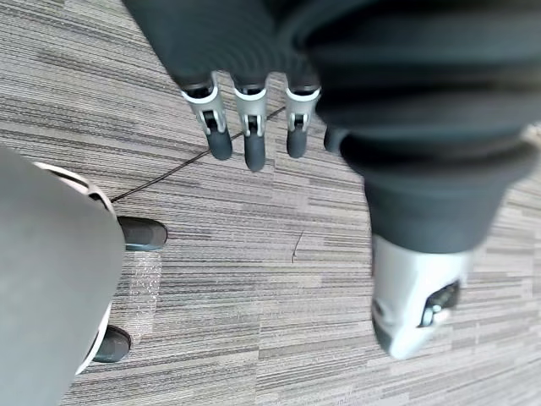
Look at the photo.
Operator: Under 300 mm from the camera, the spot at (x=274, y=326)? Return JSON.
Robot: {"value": false}
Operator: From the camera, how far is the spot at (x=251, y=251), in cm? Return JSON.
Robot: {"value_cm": 65.3}
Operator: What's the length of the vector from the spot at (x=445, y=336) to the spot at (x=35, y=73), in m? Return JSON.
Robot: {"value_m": 1.448}
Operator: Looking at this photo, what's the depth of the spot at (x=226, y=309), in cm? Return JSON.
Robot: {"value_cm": 62.2}
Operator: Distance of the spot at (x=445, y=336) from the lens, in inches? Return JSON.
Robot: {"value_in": 40.1}
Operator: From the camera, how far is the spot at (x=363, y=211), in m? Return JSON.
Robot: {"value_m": 0.826}
